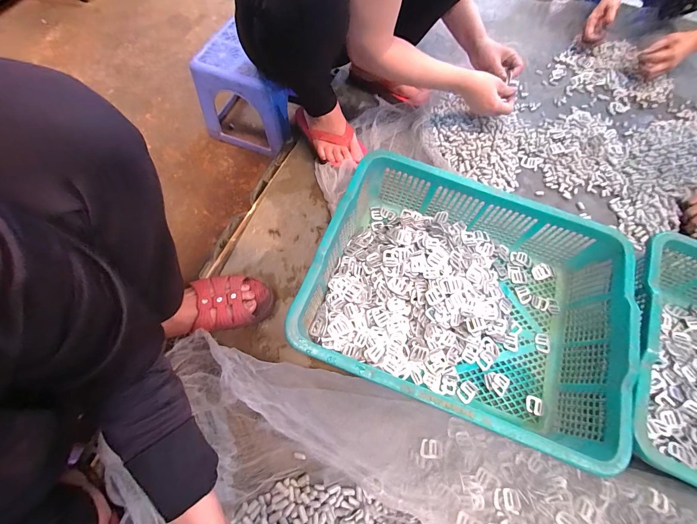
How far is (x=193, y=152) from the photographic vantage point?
87.4cm

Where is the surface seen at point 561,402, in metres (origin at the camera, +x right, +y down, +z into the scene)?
(0.349, 0.231, 0.504)

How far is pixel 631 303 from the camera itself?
0.464 meters

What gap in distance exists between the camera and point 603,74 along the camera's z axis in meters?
0.906

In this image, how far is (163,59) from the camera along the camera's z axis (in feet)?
3.419

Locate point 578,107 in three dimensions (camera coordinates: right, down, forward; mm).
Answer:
(637, -428, 849)

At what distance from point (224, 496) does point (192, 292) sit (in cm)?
30.2

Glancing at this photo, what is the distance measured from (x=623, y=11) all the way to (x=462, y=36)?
31.41 inches

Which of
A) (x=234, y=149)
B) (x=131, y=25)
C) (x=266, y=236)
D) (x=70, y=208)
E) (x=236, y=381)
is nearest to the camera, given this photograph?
(x=70, y=208)

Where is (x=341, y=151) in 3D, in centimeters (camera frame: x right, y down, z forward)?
(-1.5, -23.3, 65.1)

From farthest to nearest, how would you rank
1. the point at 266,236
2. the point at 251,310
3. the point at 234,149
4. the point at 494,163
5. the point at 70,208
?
the point at 234,149 → the point at 494,163 → the point at 266,236 → the point at 251,310 → the point at 70,208

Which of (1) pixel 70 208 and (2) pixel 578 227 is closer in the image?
(1) pixel 70 208

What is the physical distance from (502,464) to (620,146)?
807 mm

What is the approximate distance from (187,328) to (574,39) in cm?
131.9

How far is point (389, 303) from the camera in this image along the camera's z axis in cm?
52.1

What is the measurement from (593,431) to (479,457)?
0.160 meters

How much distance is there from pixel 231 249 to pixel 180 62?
85.3cm

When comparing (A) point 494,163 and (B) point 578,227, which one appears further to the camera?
(A) point 494,163

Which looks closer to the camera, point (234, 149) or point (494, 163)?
point (494, 163)

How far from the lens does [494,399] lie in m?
0.516

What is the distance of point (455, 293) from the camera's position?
520 mm

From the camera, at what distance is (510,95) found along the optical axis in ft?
2.094

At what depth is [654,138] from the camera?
0.784 m
